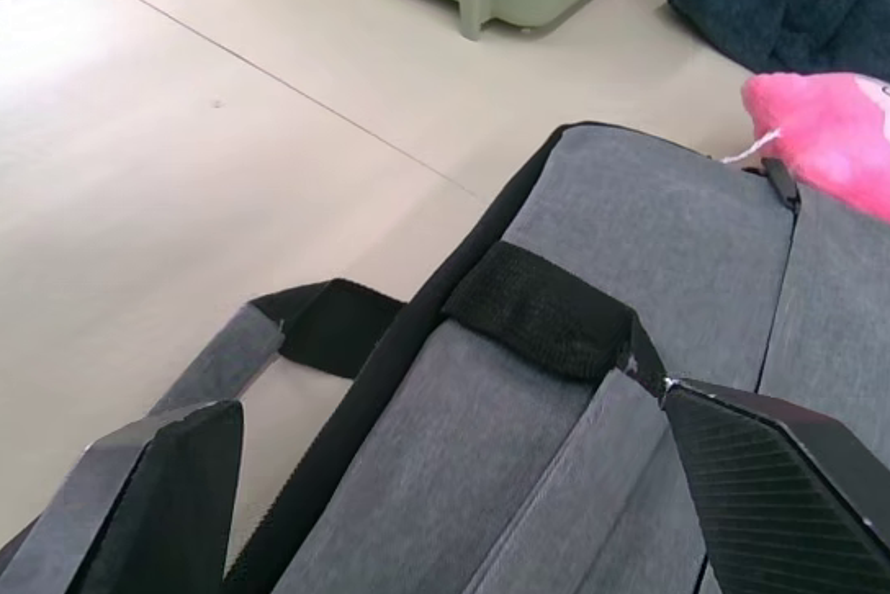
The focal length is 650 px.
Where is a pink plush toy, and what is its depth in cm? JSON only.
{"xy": [830, 125], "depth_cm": 25.6}
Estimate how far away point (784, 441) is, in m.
0.073
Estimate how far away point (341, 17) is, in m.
0.383
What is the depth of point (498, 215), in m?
0.217
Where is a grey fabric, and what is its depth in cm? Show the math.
Pixel: (244, 346)
Opposite edges: (198, 355), (239, 392)
Apparent size = √((239 − 198)² + (392 − 355)²) = 55 px
Physical size ≈ 1.9 cm
Depth = focal length × physical size / apparent size = 650 × 1.9 / 55 = 22.5 cm
